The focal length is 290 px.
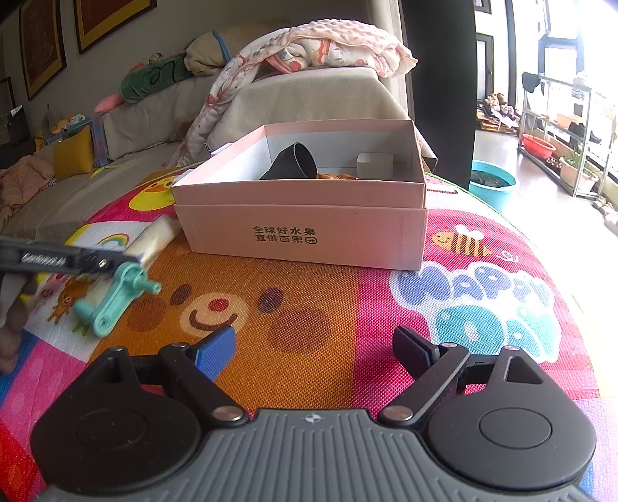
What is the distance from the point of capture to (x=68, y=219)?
70.6cm

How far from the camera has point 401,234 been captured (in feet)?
0.605

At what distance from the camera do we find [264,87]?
1.395 ft

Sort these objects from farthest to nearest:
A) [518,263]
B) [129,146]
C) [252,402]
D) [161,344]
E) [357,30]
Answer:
[129,146] → [357,30] → [518,263] → [161,344] → [252,402]

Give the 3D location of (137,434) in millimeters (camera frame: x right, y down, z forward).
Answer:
(-36, 36, 43)

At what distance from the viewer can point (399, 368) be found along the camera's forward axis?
0.469 ft

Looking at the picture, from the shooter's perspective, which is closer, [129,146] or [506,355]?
[506,355]

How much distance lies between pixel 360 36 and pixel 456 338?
0.519 meters

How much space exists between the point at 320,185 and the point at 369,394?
0.126 metres

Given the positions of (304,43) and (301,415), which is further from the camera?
(304,43)

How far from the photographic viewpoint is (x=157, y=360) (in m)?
0.083

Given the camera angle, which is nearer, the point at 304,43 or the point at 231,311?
the point at 231,311

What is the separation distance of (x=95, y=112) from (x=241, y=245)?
1588 mm

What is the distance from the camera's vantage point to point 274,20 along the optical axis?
862 millimetres

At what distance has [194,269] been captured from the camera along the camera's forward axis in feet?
0.769

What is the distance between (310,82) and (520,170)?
1.974 metres

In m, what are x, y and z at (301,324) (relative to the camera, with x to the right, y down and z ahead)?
(-0.007, 0.040, 0.176)

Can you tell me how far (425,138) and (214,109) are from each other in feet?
2.367

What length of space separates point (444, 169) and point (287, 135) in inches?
32.72

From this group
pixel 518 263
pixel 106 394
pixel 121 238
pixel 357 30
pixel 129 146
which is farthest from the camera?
pixel 129 146

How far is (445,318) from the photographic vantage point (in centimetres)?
16.3

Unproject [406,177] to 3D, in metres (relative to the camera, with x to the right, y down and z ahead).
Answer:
(0.109, -0.097, 0.315)

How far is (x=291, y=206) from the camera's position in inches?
7.52
